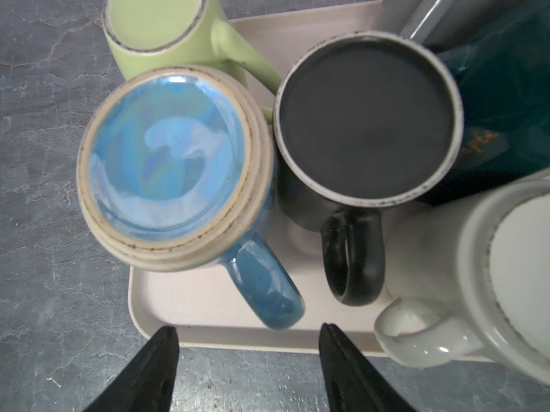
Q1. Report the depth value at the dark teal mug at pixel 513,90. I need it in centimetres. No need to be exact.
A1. About 11 centimetres.

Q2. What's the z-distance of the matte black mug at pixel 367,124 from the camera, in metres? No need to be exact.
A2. About 0.11 metres.

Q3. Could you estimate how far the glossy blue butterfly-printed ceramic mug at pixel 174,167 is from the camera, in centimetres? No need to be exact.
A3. About 8 centimetres.

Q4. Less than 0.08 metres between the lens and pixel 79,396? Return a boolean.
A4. False

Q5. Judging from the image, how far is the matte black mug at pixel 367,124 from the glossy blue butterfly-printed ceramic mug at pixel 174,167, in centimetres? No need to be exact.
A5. About 8 centimetres.

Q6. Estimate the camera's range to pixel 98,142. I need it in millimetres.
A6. About 84 millimetres.

